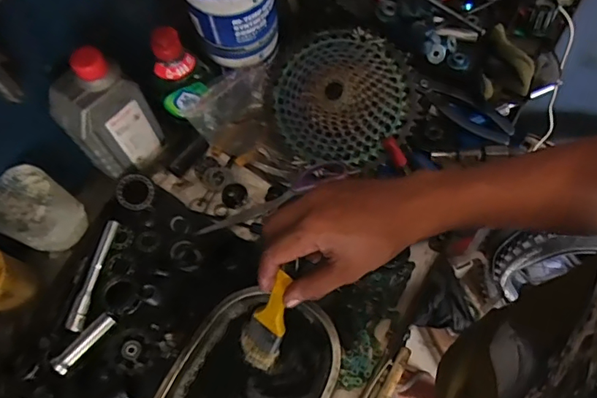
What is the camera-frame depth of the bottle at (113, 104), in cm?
53.7
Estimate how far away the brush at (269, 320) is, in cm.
47.1
